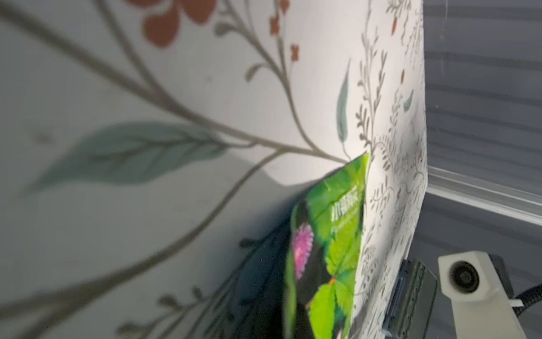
**Of the two, pixel (371, 214) and pixel (447, 171), which one is farther back?**
pixel (447, 171)

**what depth is pixel (301, 326) at
(in cm) Round it.**
8

**Pixel (459, 144) is how far from the camera, in cm? Round it.**
43

**In terms of depth, which comes first from the camera: pixel (465, 336) or pixel (274, 323)?**
pixel (274, 323)

**I'm wondering how far pixel (465, 336) is from pixel (459, 144). (in cm) Round it.**
29

**I want to know how far pixel (235, 274) is from the camera. (in cm) Round it.**
7

**Estimate, in the real 3D scene, the distance from pixel (371, 214) to pixel (235, 274). (in cm) Round it.**
14

**Calculate the distance from pixel (447, 171) to pixel (274, 323). (in cm) Round it.**
58

